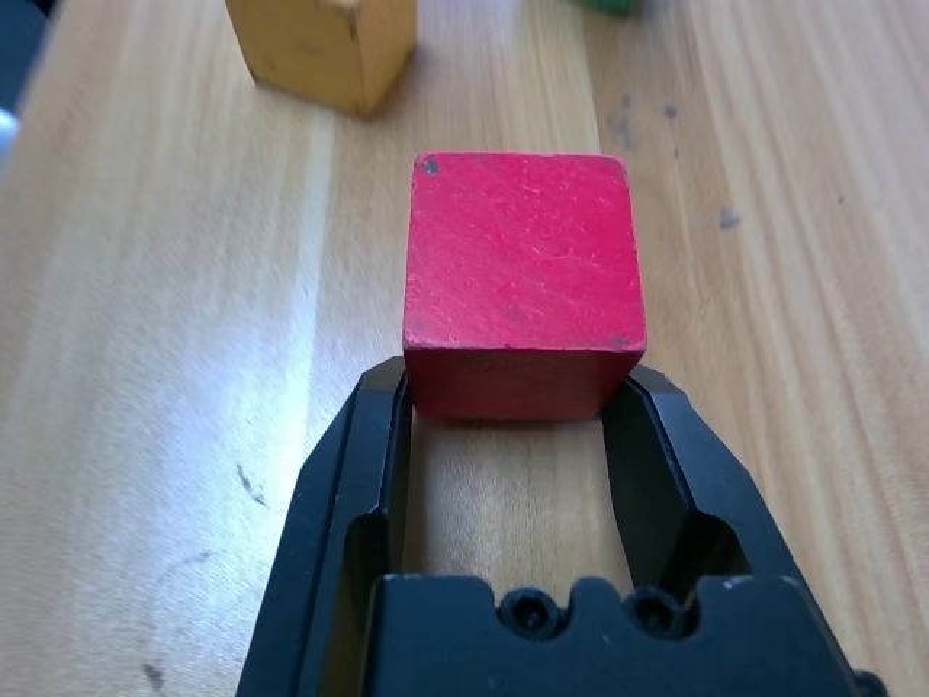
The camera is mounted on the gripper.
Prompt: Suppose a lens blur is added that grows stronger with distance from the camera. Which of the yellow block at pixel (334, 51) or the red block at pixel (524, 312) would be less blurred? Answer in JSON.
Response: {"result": "the red block"}

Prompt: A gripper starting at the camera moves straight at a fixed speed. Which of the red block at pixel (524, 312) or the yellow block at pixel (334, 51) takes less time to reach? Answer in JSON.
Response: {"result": "the red block"}

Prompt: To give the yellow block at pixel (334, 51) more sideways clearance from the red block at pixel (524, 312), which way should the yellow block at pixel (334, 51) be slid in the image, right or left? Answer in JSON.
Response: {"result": "left"}

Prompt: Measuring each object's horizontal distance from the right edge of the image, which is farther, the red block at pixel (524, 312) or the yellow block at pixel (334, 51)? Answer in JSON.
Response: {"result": "the yellow block"}

